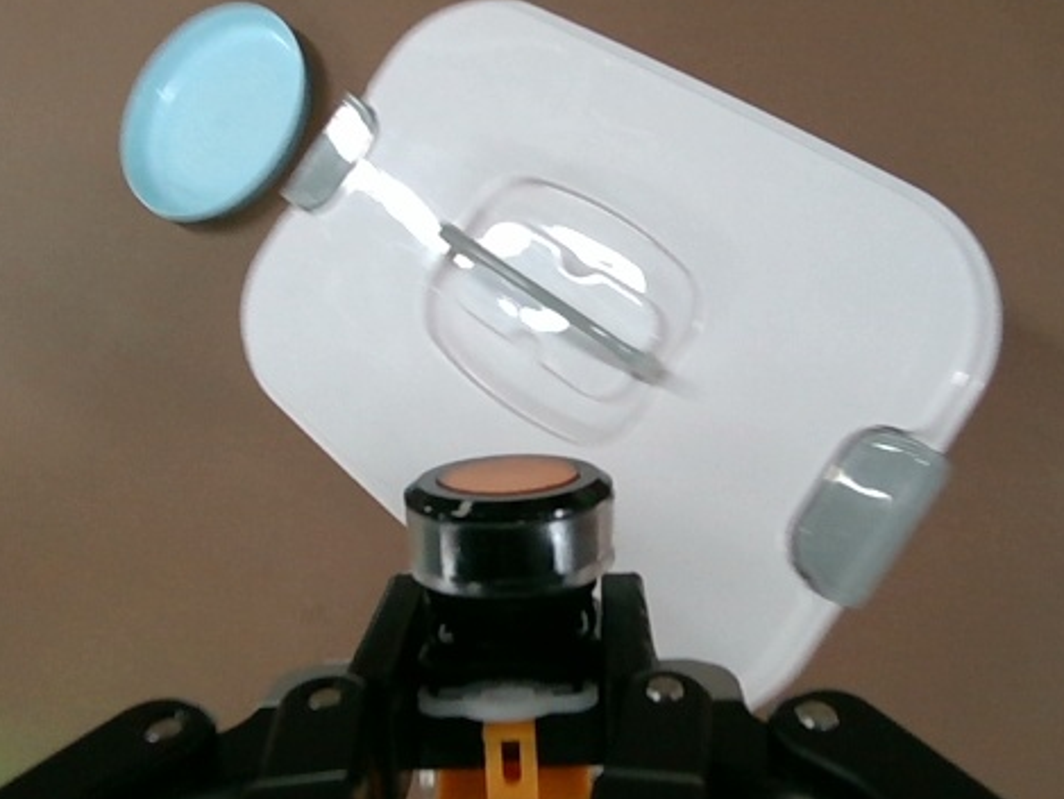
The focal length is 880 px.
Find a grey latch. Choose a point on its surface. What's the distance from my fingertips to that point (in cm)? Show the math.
Where the fingertips would meet: at (514, 620), depth ≈ 16.4 cm
Grey latch: at (881, 480), depth ≈ 31.8 cm
Forward = object depth - fingertip depth = 31.8 - 16.4 = 15.4 cm
Right of the fingertips ≈ 12.3 cm
Down from the fingertips ≈ 0.5 cm
Straight-line distance = √(forward² + right² + down²) = √(15.4² + 12.3² + 0.5²) = 19.7 cm
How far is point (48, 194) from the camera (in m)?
0.767
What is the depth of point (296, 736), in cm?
10.7
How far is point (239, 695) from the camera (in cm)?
57.1
